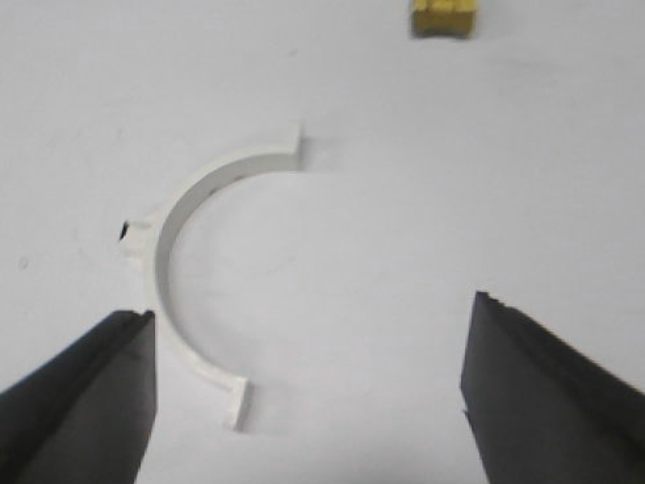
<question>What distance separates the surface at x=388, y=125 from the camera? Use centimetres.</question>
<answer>~33.9 cm</answer>
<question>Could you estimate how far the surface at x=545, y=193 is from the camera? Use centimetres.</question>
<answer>~32.1 cm</answer>
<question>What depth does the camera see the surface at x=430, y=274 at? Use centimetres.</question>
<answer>~30.9 cm</answer>
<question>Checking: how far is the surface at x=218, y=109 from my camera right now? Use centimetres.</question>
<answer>~34.7 cm</answer>
